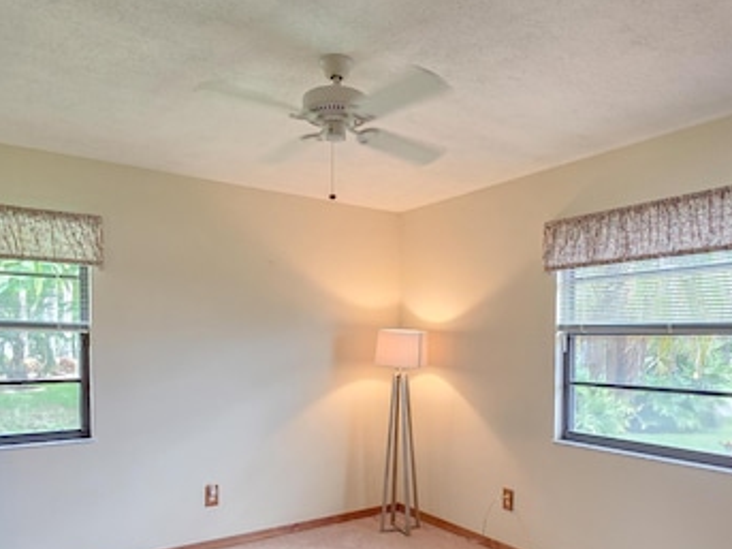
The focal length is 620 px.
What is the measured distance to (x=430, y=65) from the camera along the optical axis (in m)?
2.37

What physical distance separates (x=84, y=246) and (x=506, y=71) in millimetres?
2360

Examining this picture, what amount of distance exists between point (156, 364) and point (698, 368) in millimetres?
2935

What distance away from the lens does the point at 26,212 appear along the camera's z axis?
3.29 metres

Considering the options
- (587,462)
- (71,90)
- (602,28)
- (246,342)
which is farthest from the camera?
(246,342)

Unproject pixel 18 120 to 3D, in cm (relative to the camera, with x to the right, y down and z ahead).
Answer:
(-161, -69, 300)

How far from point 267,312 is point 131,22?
7.31 feet

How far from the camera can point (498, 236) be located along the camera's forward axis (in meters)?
3.96

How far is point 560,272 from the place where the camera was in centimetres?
354

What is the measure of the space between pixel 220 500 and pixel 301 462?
0.61 metres

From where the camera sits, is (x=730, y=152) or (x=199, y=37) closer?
(x=199, y=37)

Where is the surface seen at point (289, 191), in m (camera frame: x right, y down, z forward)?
(-0.50, -0.52, 4.20)

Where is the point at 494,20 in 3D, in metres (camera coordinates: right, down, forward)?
(0.40, -0.78, 2.07)

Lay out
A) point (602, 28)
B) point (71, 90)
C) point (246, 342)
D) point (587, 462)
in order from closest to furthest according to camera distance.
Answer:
point (602, 28) < point (71, 90) < point (587, 462) < point (246, 342)

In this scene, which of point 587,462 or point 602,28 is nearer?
point 602,28

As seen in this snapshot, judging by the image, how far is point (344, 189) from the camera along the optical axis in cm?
413

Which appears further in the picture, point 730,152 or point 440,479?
point 440,479

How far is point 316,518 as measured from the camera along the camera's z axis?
164 inches

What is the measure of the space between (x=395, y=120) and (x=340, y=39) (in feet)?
2.54

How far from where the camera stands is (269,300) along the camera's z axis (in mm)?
4098

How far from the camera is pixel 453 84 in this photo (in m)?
2.54

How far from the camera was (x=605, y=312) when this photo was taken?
3339mm

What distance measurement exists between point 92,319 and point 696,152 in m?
3.21
